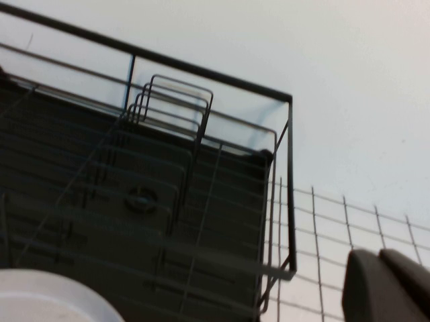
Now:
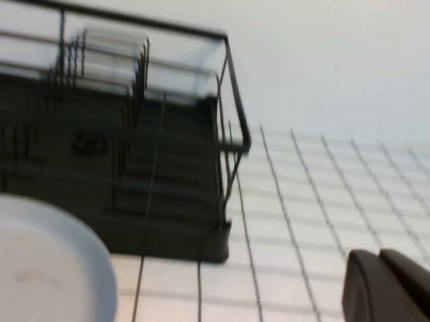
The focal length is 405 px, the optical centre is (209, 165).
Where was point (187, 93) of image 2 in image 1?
[243, 145]
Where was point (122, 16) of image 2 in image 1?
[191, 68]
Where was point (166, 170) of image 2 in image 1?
[208, 238]
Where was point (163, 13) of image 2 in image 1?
[232, 71]
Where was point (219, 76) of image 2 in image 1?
[277, 138]
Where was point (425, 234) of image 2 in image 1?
out of view
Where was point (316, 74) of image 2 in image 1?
[380, 149]
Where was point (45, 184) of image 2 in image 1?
[92, 245]
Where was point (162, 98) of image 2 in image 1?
[218, 147]
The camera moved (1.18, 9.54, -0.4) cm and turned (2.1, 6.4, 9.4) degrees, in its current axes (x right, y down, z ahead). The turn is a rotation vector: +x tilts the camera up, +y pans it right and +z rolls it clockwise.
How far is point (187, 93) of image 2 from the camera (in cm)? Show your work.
Match in image 1: (243, 145)
Lens distortion: small
Without the rotation = (243, 145) rotated by (-2.1, -6.4, -9.4) degrees = (195, 158)
Parallax in y = 158 - 93 = 65 px
Pixels from centre = 158 - 165 = -7 px
Depth = (focal length * move down - pixels from centre * move ahead) / parallax = (405 * 9.54 - (-7) * (-0.4)) / 65 = (3863.7 - 2.8) / 65 = 3860.9 / 65 = 59.4 cm
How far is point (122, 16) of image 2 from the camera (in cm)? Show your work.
Match in image 1: (191, 68)
Lens distortion: small
Without the rotation = (191, 68) rotated by (-2.1, -6.4, -9.4) degrees = (131, 90)
Parallax in y = 90 - 16 = 74 px
Pixels from centre = 90 - 165 = -75 px
Depth = (focal length * move down - pixels from centre * move ahead) / parallax = (405 * 9.54 - (-75) * (-0.4)) / 74 = (3863.7 - 30) / 74 = 3833.7 / 74 = 51.8 cm
